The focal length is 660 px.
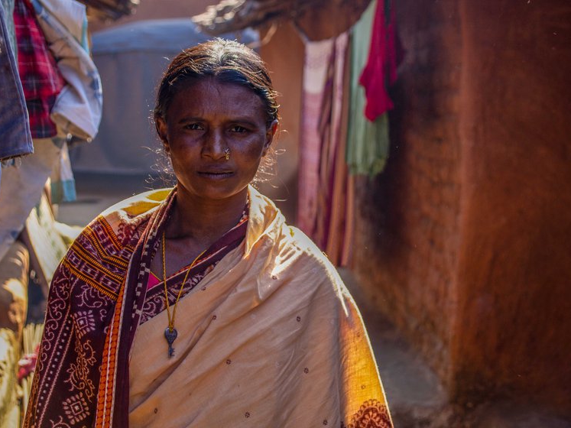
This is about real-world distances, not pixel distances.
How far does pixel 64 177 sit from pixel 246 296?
250 centimetres

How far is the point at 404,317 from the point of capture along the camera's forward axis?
4378 millimetres

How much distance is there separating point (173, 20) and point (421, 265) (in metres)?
13.6

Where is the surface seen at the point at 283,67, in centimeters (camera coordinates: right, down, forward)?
(-3, -178, 797)

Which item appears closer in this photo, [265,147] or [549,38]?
[265,147]

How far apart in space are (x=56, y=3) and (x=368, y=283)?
10.4 ft

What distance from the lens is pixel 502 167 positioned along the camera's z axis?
11.2ft

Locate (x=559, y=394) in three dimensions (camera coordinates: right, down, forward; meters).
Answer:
(1.53, 1.01, 3.66)

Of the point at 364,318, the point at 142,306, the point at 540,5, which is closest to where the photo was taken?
the point at 142,306

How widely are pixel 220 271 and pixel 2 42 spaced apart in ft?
2.50

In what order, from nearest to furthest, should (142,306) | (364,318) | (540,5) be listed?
(142,306) → (540,5) → (364,318)

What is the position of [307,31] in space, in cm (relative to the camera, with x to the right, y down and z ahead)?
(23, -186, 670)

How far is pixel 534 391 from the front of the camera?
12.0 feet

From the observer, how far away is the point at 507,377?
144 inches

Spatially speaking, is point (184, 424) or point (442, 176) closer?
point (184, 424)

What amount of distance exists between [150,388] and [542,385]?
2691 millimetres

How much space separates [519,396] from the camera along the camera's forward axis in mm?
3660

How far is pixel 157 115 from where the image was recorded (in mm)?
1829

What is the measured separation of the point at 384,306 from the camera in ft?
15.8

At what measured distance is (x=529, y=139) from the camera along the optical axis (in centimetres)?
341

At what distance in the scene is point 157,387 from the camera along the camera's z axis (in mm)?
1699

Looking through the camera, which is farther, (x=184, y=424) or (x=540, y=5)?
(x=540, y=5)

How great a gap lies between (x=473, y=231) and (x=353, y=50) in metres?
2.05
